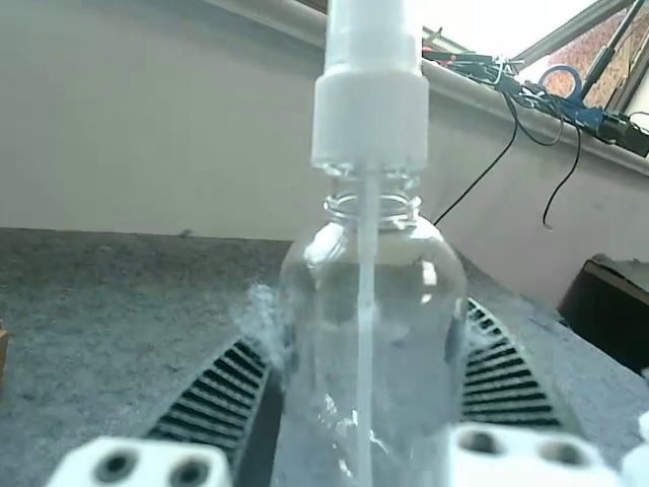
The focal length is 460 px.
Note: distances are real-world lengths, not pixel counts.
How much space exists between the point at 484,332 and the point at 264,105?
1.409 feet

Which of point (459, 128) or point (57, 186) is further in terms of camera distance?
point (459, 128)

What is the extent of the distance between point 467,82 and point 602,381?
0.392 meters

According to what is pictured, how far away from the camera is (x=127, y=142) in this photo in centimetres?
43.3

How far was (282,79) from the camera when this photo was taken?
0.482m

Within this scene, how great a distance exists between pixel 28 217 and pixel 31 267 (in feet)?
0.231

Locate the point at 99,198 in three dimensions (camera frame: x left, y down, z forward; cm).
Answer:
(21.6, -4.3, 44.3)

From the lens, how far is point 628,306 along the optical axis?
106.8cm

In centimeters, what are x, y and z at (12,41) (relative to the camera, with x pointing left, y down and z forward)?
(24.1, -15.6, 35.2)

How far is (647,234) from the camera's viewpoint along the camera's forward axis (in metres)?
1.238

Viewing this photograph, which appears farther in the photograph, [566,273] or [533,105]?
[566,273]

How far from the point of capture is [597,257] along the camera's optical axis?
1.124 metres

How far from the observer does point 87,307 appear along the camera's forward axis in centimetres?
34.9

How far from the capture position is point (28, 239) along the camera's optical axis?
0.405 m

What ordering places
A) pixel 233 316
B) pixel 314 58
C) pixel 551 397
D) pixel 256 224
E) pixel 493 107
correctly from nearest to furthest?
1. pixel 551 397
2. pixel 233 316
3. pixel 314 58
4. pixel 256 224
5. pixel 493 107

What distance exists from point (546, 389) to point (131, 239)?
1.457ft

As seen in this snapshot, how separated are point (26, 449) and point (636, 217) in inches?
51.73

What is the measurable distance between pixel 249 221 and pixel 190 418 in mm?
467

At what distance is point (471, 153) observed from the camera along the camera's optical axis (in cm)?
69.8

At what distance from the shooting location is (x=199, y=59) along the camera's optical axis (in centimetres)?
43.0

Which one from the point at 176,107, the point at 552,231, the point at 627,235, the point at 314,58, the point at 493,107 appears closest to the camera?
the point at 176,107

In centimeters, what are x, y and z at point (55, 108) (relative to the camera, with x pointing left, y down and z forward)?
(22.8, -11.5, 38.9)
